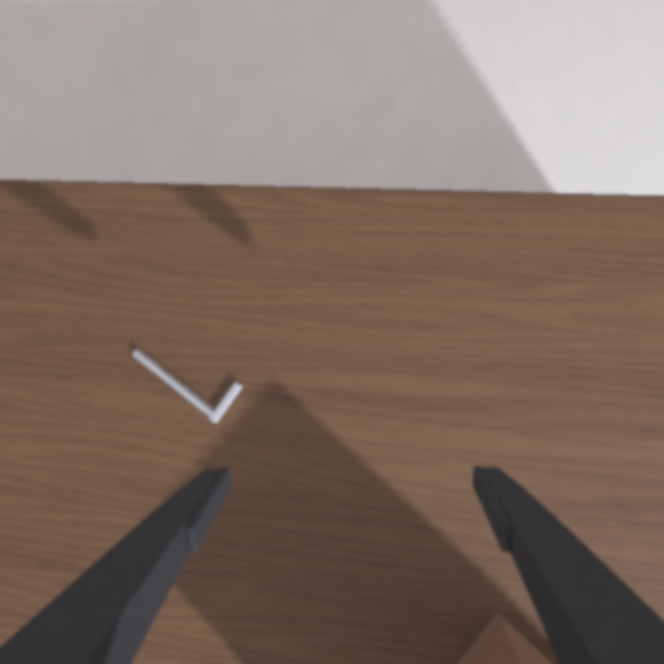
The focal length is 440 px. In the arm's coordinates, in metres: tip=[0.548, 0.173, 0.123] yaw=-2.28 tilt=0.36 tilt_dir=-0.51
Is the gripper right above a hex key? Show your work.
Hex key: at (188, 392)
Spot straight below the gripper: (369, 445)
Gap right in the image: about -0.096 m
Gap up in the image: about 0.029 m
Image right, in the arm's axes = (cos(yaw), sin(yaw)) = (cos(-2.28), sin(-2.28)) = (-0.651, -0.759)
Image up, in the arm's axes = (-sin(yaw), cos(yaw)) = (0.759, -0.651)
Move = gap right * image right + gap up * image up = -0.096 * (-0.651, -0.759) + 0.029 * (0.759, -0.651) = (0.085, 0.054) m
Target = tip + move = (0.548, 0.173) + (0.085, 0.054) = (0.633, 0.227) m
Length of the move = sqrt(0.085^2 + 0.054^2) = 0.101 m
Lined up (within 0.02 m)? 0.101 >= 0.02, so no
